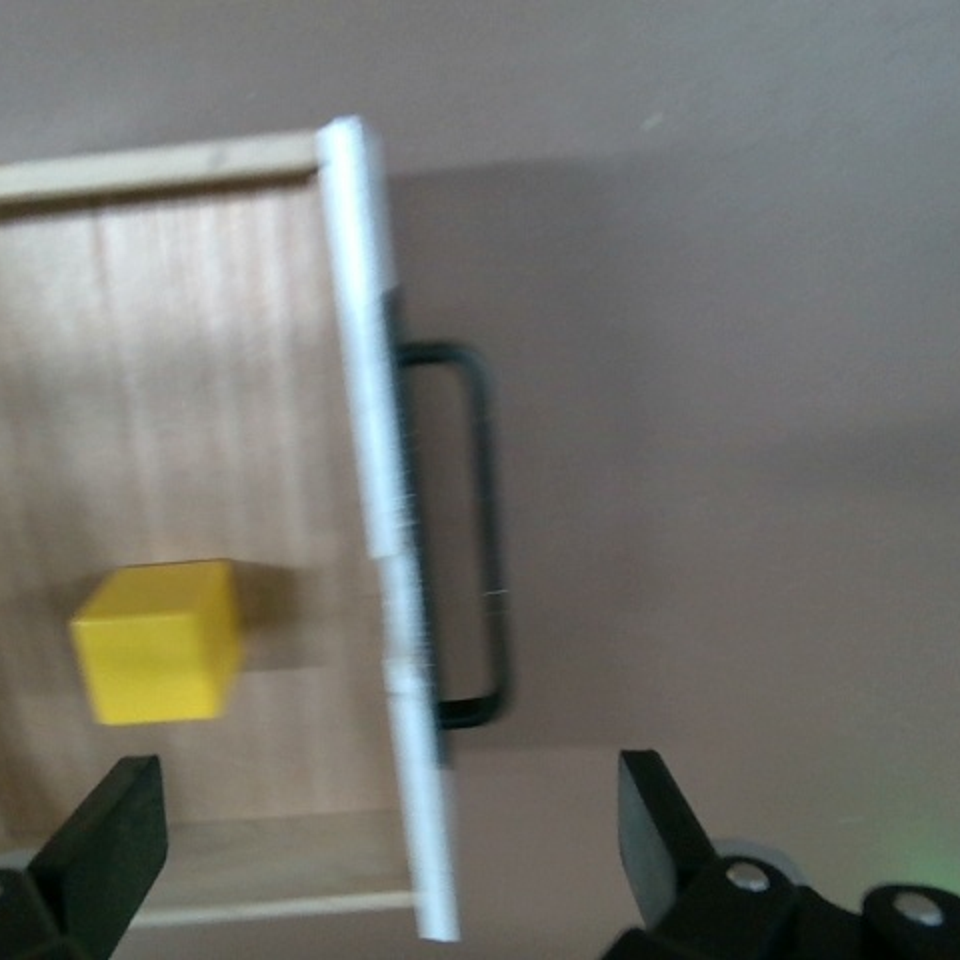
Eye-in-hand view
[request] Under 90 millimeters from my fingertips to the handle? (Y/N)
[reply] N
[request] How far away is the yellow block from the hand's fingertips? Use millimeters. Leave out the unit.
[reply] 157
